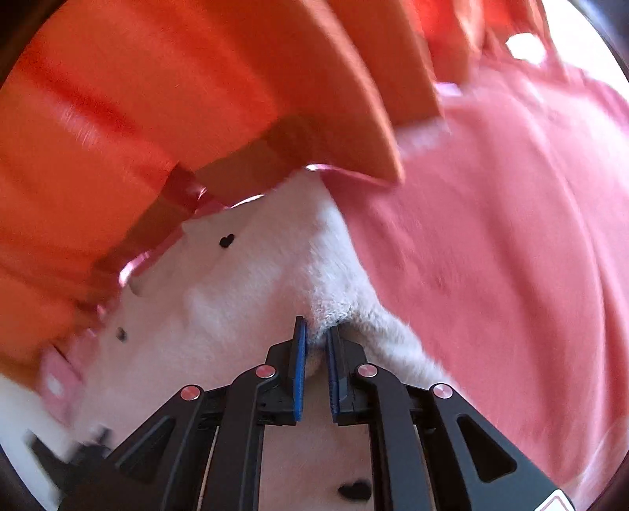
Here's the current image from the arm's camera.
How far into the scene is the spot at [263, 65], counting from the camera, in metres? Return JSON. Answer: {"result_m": 0.169}
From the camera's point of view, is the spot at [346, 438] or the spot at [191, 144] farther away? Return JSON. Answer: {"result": "spot at [191, 144]"}
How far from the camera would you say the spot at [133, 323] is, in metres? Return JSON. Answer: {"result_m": 0.269}
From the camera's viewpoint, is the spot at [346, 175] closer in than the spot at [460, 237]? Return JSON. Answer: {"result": false}
